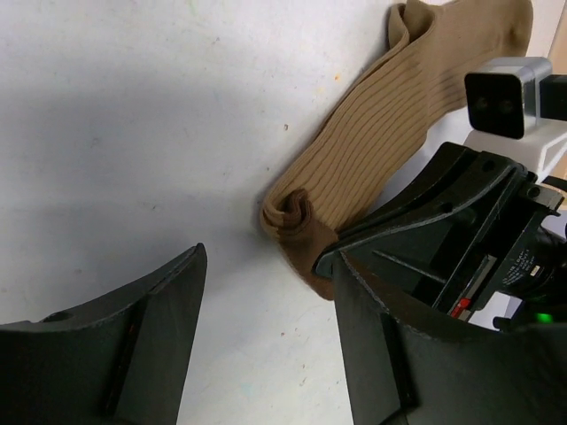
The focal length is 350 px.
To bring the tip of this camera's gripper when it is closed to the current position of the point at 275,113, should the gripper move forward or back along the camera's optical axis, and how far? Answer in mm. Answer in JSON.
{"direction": "forward", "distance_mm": 18}

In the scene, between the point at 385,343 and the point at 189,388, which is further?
the point at 189,388

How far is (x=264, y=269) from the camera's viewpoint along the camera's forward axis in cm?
19.2

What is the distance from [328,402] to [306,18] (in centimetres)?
27.7

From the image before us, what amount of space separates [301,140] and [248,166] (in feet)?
0.12

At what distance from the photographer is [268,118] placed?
0.17m

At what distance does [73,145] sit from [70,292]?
0.06 metres

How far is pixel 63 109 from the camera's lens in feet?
0.37

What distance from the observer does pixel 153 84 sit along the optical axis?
5.03 inches

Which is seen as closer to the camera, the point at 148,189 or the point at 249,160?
the point at 148,189

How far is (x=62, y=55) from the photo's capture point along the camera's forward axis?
107 millimetres

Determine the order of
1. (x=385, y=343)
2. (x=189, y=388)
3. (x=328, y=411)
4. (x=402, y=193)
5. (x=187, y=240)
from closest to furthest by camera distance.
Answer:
(x=385, y=343) < (x=187, y=240) < (x=189, y=388) < (x=402, y=193) < (x=328, y=411)

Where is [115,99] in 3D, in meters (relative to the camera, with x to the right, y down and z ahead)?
(-0.058, -0.040, 0.121)

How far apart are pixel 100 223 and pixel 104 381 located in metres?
0.08

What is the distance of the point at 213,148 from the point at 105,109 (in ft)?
0.15

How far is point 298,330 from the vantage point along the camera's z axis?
228mm

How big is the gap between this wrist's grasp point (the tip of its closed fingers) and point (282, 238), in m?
0.03

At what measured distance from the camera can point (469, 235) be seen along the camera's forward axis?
0.20 metres

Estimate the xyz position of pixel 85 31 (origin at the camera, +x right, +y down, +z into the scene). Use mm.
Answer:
(-63, -59, 110)

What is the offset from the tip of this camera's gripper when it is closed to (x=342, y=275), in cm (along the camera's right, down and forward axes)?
(2.8, 0.5, -2.2)

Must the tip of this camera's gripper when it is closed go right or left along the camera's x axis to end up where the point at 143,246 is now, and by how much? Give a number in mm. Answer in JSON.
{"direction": "left", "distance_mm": 51}

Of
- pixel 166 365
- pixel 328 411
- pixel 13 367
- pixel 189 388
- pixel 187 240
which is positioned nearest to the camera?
pixel 13 367

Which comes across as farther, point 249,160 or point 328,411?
point 328,411

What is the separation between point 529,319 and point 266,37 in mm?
270

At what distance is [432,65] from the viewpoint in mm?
226

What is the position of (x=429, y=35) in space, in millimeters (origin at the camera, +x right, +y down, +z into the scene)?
(88, -107, 205)

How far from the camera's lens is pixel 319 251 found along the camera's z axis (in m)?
0.19
